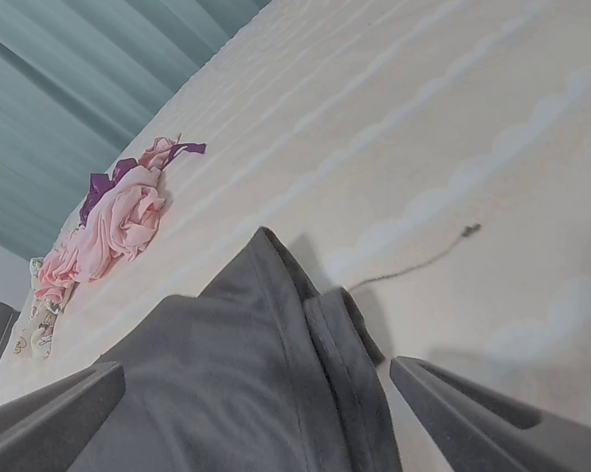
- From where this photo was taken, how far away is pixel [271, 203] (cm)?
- approx. 22.6cm
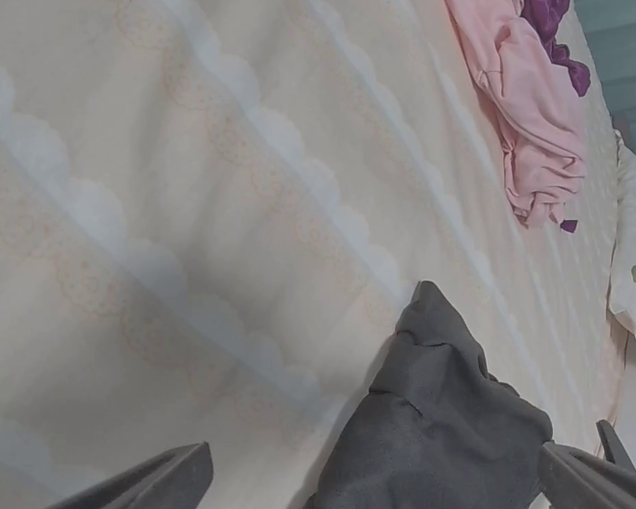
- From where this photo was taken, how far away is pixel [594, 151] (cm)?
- approx. 62.6cm
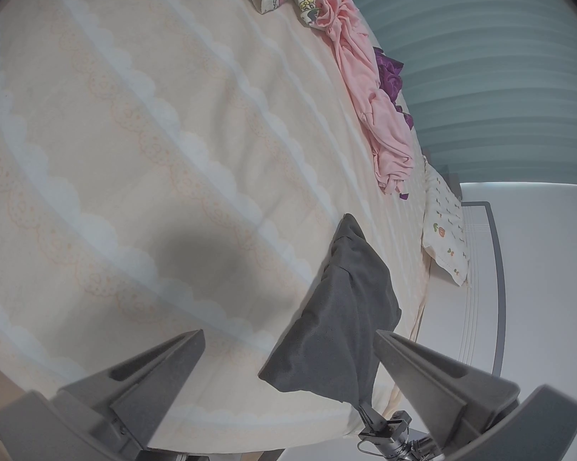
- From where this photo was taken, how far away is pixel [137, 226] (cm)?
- approx. 8.4cm
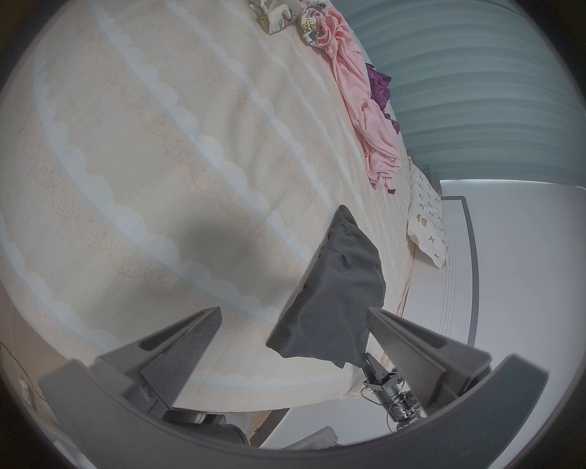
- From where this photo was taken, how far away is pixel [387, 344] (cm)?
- approx. 6.6cm
